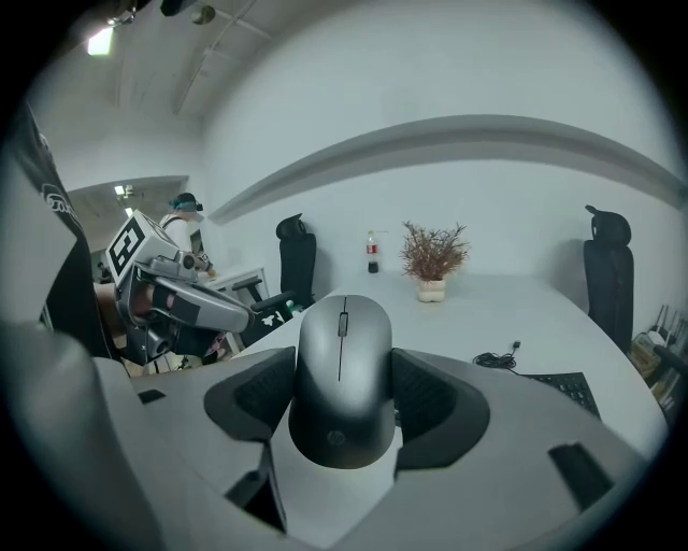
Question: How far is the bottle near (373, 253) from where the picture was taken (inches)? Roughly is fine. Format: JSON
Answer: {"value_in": 35}

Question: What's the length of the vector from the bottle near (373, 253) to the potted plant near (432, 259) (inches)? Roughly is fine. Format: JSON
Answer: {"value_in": 17}

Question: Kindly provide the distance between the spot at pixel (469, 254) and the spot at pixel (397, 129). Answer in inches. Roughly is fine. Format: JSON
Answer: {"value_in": 27}

